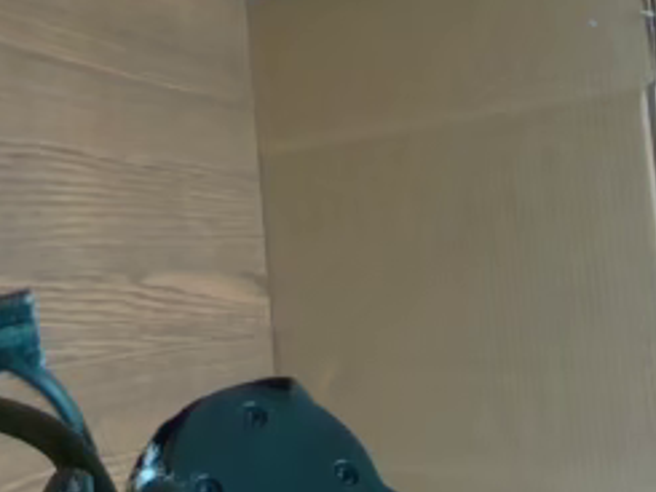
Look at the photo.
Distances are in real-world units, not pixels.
1. Please estimate how far the point at (54, 266) lies from the point at (544, 474). Round it.
55 centimetres
2. Depth estimate for the point at (544, 474), please. Round it.
97 centimetres
3. If you stretched a string from the point at (274, 450) straight to the point at (196, 100), how long would it be? Round it.
81 centimetres
4. What's the straight distance from the point at (132, 89) over to the point at (46, 6)? Round it.
14 centimetres
5. The point at (274, 450) vs the point at (46, 6): is the first one farther from the camera?
No
6. Next: the point at (119, 426) or the point at (196, 100), which is closer to the camera?
The point at (119, 426)
